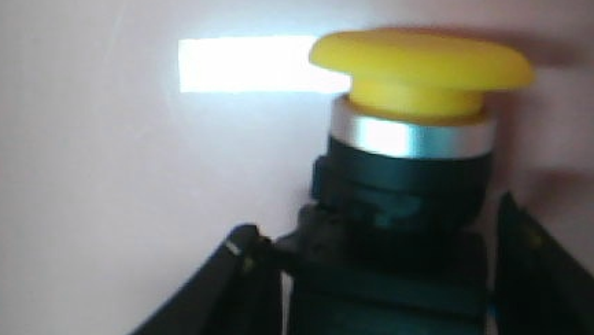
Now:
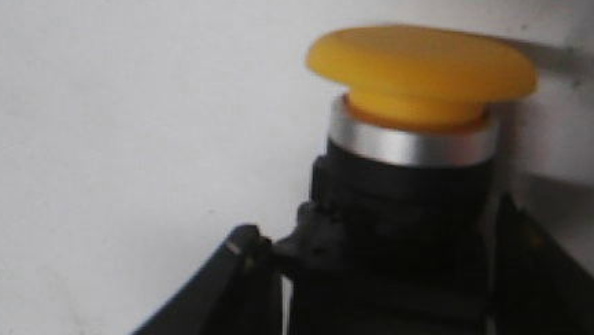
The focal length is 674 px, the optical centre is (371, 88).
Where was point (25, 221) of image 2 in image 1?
out of view
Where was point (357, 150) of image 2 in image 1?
moved
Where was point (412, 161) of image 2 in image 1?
moved
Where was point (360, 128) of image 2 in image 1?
moved
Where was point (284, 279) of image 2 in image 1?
on the gripper
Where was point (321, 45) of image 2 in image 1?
moved
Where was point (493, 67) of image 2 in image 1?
moved
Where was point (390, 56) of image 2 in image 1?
moved
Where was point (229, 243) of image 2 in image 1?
on the gripper
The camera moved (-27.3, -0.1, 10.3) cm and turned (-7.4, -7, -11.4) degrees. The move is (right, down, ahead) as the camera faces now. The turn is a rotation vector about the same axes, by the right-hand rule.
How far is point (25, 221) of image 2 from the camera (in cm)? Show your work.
Match in image 1: out of view, so can't triangulate
Depth by eye ≈ 16.7 cm
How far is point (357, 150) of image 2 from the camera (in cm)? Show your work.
Match in image 1: it moved, so can't triangulate
Depth by eye ≈ 10.6 cm
